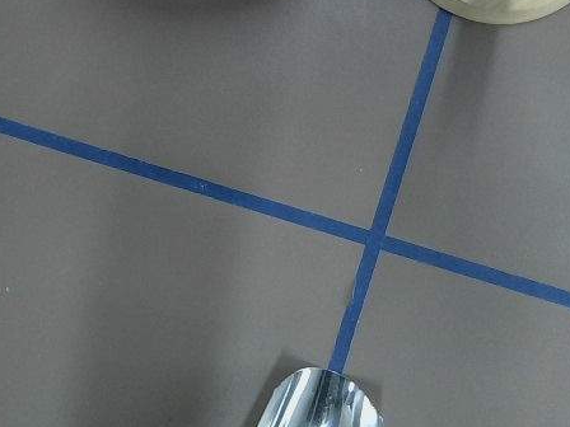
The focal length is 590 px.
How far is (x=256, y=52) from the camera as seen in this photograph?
383mm

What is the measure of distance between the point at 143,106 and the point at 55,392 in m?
0.195

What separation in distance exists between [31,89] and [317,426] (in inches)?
11.16

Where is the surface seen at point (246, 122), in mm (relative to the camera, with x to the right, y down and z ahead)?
(-26, -60, 384)

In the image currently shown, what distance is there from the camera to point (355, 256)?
1.269 feet

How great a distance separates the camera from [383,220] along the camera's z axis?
1.269 ft

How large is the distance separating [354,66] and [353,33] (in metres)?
0.022

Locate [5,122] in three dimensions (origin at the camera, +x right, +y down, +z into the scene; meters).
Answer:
(-0.183, -0.060, 0.380)

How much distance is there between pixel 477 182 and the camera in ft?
1.271

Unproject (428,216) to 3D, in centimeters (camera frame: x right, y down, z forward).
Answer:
(9.4, 0.2, 38.7)

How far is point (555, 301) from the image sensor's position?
0.390 meters

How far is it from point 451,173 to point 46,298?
276mm

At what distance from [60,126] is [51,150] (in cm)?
1.7

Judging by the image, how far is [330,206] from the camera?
0.386 m

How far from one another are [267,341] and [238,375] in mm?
29

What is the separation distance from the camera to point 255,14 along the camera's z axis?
15.05 inches

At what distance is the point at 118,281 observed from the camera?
0.384m

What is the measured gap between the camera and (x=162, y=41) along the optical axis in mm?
381
